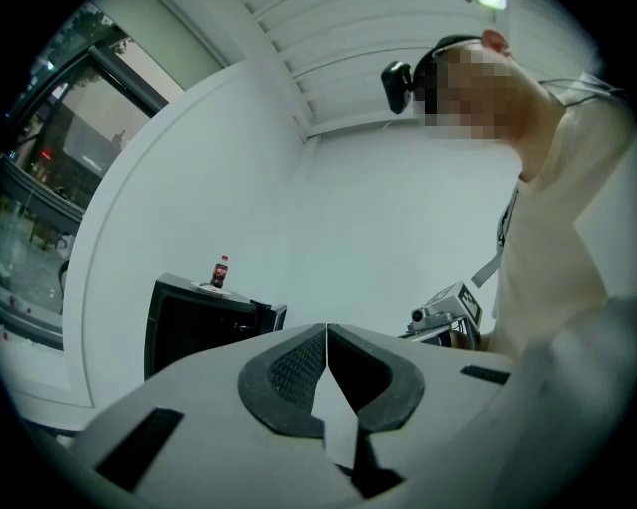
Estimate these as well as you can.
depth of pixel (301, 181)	1.242 m.
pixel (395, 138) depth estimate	1.121 m.
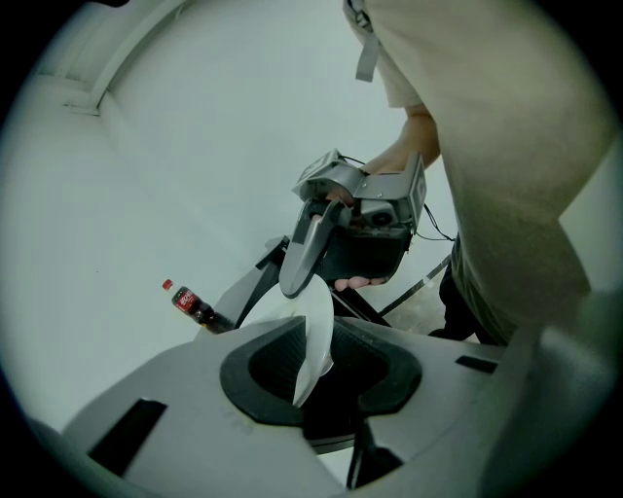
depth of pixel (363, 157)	0.607 m.
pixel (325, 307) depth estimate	0.113 m.
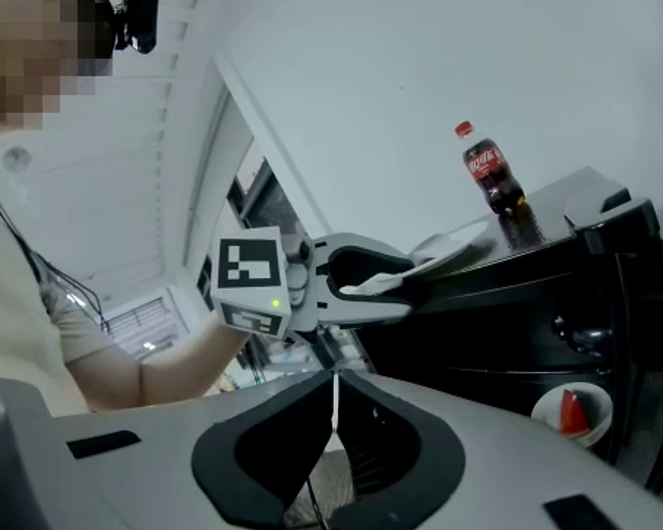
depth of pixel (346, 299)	0.206 m.
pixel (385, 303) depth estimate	0.203 m.
